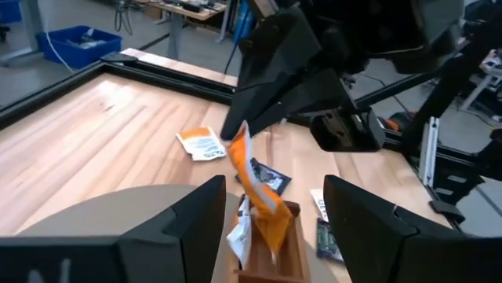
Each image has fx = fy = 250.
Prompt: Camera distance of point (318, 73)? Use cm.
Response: 15.6

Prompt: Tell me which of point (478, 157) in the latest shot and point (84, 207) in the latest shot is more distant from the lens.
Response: point (478, 157) in the latest shot

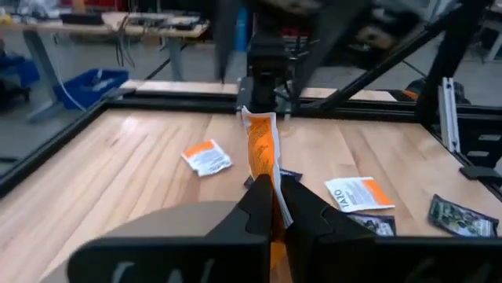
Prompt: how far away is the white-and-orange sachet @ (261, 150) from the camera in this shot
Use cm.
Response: 11.3

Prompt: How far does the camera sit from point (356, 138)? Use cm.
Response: 51.1

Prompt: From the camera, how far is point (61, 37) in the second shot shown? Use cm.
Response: 339.8

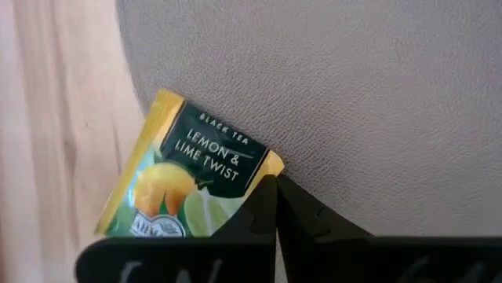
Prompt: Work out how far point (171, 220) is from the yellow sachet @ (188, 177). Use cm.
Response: 1.9

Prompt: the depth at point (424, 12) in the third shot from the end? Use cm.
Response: 13.0

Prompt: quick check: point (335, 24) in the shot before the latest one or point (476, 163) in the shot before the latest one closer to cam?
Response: point (335, 24) in the shot before the latest one

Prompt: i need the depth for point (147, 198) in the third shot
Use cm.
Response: 10.2

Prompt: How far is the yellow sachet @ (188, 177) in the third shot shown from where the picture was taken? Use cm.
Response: 10.0

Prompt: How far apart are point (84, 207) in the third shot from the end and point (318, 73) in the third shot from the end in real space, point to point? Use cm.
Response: 29.1

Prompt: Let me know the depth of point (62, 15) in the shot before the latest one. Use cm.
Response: 172.3

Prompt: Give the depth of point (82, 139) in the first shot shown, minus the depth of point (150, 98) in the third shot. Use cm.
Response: 26.1

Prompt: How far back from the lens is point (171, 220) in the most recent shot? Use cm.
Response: 10.1

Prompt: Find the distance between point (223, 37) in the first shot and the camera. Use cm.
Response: 368.1

